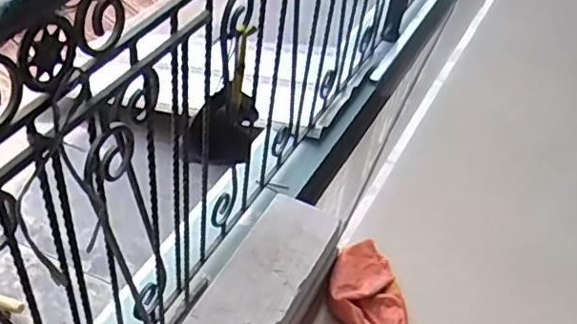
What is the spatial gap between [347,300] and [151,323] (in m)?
0.535

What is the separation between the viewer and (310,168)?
2.158m

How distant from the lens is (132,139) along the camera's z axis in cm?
102.5

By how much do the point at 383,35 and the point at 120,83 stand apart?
68.06 inches

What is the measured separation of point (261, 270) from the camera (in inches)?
60.63

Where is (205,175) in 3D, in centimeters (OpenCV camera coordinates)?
(-19.9, 3.5, 145.5)

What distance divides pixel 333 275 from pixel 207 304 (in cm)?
42.1

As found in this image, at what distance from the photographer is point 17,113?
0.765 m

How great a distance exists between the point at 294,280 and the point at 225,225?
0.865ft

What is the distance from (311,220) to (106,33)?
0.950m

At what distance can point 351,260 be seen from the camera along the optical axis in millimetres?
1752

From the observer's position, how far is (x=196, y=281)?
164.1 cm

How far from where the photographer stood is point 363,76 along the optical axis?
243.9 centimetres

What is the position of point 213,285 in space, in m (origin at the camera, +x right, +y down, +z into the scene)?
(-0.184, 0.300, 1.460)

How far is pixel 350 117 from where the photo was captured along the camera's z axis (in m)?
2.369

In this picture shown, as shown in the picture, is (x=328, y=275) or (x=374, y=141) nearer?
(x=328, y=275)

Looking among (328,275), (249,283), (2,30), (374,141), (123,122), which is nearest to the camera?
(2,30)

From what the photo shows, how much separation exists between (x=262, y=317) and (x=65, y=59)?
32.91 inches

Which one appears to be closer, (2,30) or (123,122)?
(2,30)

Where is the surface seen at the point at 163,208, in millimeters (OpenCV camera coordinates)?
(-286, 106, 1380)

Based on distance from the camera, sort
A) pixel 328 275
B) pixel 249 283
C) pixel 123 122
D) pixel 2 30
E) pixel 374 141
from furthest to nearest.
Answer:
pixel 374 141
pixel 328 275
pixel 249 283
pixel 123 122
pixel 2 30

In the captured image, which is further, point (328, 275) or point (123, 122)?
point (328, 275)

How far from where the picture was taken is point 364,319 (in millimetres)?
1611
